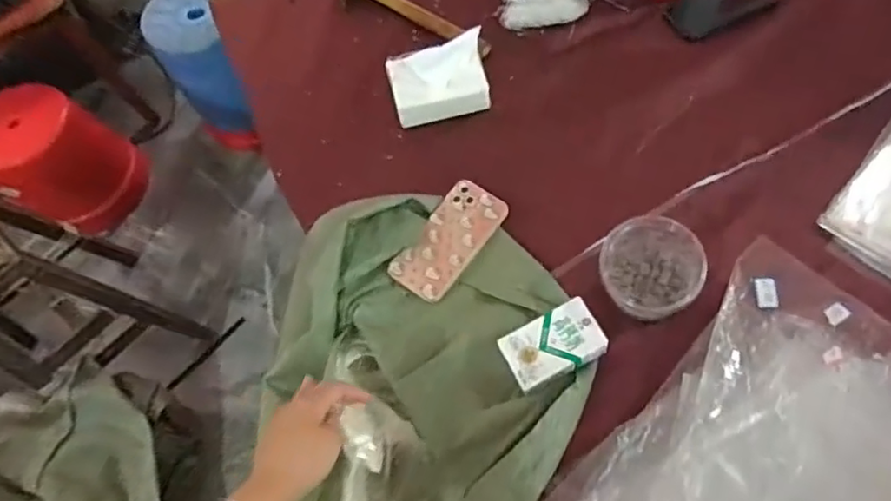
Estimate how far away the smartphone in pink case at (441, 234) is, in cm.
78.7
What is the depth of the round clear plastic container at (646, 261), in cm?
71.7
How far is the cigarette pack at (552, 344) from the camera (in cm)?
69.9
